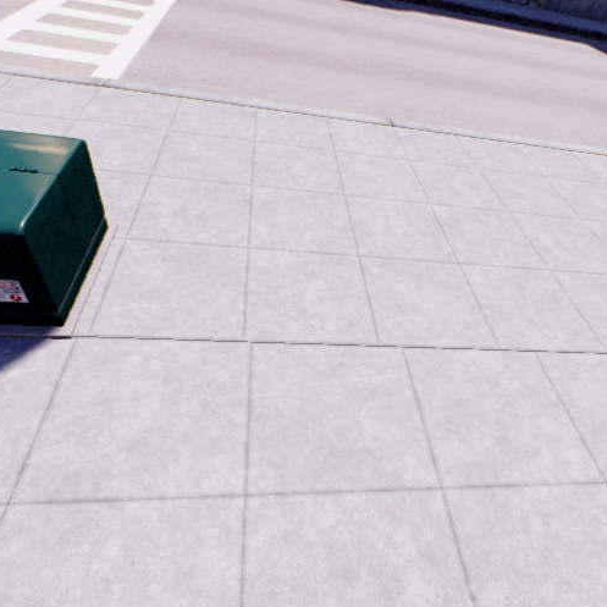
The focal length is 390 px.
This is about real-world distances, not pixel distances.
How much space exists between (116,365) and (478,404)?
9.93ft

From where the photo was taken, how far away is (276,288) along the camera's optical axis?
3.93 m

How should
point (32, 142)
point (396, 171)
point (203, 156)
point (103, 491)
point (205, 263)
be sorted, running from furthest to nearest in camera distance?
point (396, 171)
point (203, 156)
point (205, 263)
point (32, 142)
point (103, 491)

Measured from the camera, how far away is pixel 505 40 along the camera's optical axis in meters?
15.5

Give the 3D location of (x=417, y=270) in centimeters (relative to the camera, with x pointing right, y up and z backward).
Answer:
(131, 38, -444)

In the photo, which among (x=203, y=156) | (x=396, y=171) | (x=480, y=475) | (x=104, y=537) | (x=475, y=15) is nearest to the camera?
(x=104, y=537)

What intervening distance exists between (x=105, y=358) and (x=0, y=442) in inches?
32.2

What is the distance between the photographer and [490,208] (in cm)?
565

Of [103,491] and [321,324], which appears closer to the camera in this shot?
[103,491]

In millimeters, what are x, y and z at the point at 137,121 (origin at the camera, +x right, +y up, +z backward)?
(-2448, 2701, -5800)

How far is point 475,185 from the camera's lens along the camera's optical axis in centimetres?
607

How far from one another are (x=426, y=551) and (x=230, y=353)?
2.03m

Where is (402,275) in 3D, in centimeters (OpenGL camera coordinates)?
(112, 32, -435)

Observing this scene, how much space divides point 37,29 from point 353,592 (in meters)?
11.3

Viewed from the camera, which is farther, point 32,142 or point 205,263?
point 205,263

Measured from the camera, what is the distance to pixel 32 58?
7367 mm

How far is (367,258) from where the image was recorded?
446 cm

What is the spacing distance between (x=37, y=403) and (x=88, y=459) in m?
0.61

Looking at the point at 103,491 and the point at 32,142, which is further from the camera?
the point at 32,142

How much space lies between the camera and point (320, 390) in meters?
3.26

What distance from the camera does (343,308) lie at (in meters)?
3.89

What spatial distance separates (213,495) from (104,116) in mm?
5574

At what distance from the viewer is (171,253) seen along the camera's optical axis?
4.06 metres
